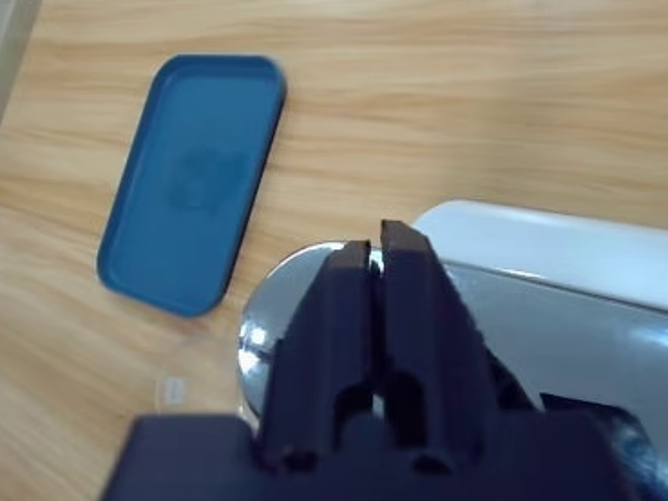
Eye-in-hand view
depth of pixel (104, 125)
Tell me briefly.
The camera depth at pixel (104, 125) is 0.597 m.

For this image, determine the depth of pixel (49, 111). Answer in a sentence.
In this image, the depth of pixel (49, 111) is roughly 0.663 m.

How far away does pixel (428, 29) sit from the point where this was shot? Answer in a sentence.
From the viewpoint of this photo, pixel (428, 29) is 0.405 m away.

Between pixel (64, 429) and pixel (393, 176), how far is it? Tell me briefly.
Pixel (393, 176) and pixel (64, 429) are 0.401 m apart.

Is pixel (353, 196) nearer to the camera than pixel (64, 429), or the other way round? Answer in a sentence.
Between pixel (64, 429) and pixel (353, 196), the one more in the foreground is pixel (353, 196).

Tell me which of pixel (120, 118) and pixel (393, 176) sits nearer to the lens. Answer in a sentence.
Measured from the camera, the closer of pixel (120, 118) and pixel (393, 176) is pixel (393, 176).

